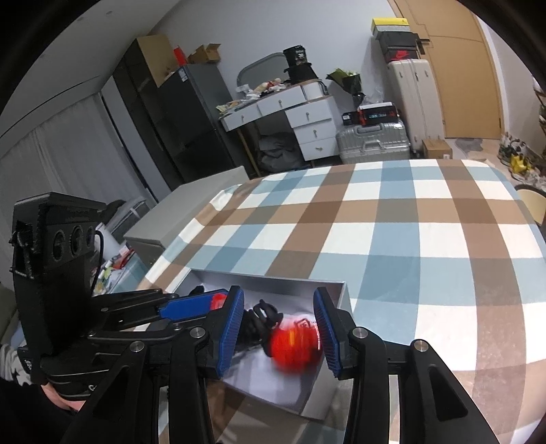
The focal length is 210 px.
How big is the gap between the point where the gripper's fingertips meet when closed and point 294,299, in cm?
5.7

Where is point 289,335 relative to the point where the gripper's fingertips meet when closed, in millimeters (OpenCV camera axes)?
(7, 42, 25)

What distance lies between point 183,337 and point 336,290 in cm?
11.2

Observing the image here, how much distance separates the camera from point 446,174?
11.34 inches

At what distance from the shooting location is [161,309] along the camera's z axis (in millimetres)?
133

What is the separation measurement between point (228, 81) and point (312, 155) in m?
1.308

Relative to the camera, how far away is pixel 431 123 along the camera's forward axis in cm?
99.4

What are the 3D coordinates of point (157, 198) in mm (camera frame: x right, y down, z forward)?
(-1896, -597, 2850)

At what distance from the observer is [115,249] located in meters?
0.956

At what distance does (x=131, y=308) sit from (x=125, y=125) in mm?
3257

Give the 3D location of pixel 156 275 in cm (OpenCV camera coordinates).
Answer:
(-26.1, 8.1, 39.0)

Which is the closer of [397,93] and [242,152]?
[397,93]

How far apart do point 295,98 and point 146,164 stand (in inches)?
90.83

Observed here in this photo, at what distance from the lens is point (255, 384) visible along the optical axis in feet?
0.520

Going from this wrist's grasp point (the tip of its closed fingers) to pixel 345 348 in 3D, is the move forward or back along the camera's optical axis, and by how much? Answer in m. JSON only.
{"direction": "back", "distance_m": 0.059}

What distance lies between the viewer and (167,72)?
61.76 inches

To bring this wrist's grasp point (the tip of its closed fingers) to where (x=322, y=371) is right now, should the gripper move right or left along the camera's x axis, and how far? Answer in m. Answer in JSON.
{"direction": "right", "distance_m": 0.023}

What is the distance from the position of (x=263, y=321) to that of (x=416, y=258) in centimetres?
17.7

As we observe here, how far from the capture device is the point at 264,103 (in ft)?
4.638

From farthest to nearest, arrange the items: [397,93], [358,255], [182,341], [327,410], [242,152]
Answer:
[242,152]
[397,93]
[358,255]
[327,410]
[182,341]

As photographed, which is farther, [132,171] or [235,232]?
[132,171]

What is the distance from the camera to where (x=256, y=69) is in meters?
1.548

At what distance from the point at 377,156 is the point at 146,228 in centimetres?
128.8

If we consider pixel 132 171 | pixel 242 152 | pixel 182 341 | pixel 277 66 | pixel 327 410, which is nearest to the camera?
pixel 182 341

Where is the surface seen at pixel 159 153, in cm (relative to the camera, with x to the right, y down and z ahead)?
(-154.9, -108.6, 225.8)

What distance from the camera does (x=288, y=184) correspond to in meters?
0.491
